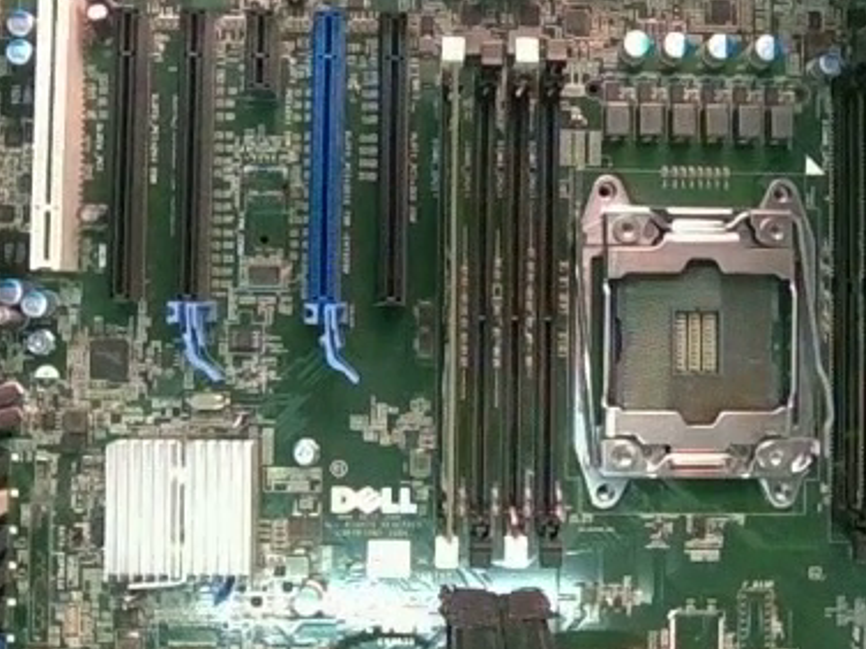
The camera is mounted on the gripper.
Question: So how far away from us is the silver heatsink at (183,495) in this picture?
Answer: 274 millimeters.

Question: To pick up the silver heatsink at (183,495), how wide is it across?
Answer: It measures about 44 millimeters.

